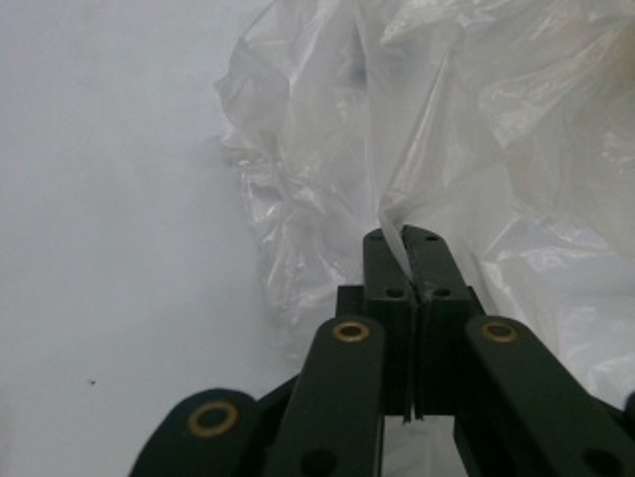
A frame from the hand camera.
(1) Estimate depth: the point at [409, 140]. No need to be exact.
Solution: Around 0.13 meters.
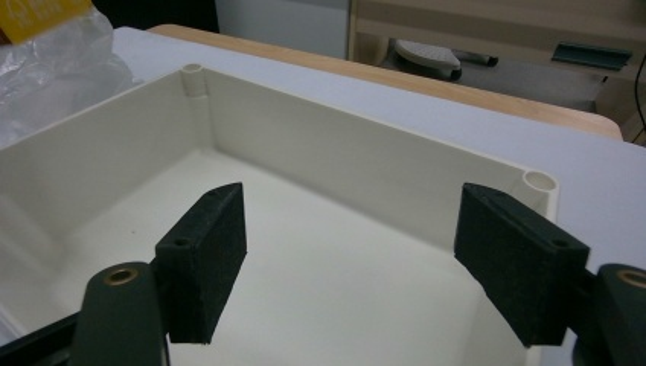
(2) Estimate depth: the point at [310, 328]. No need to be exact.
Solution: Around 0.20 meters.
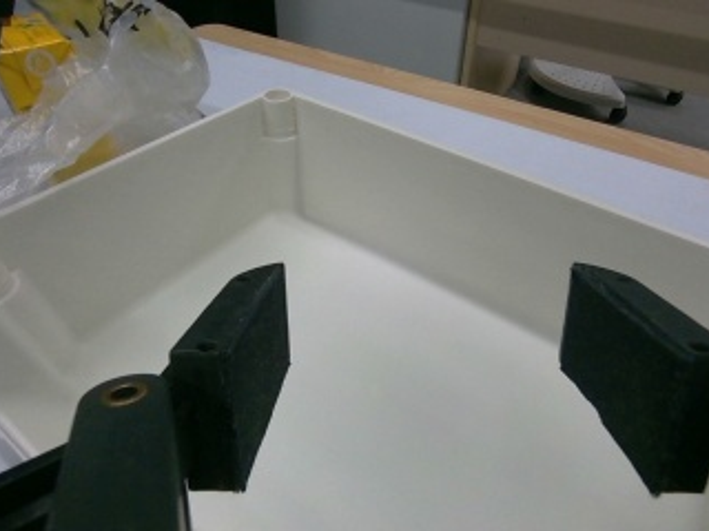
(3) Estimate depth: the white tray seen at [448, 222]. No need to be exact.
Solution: Around 0.26 meters.
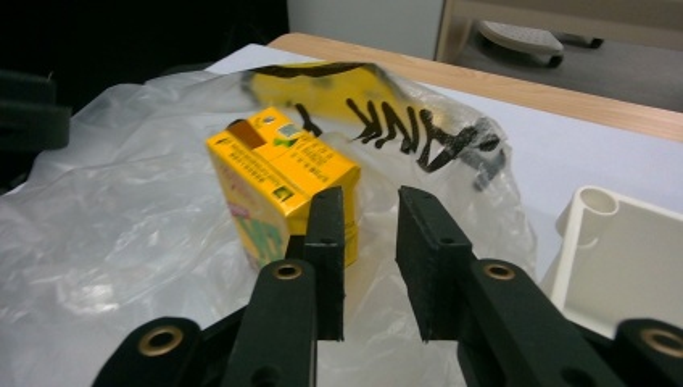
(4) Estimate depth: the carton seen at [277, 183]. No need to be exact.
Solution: Around 0.14 meters.
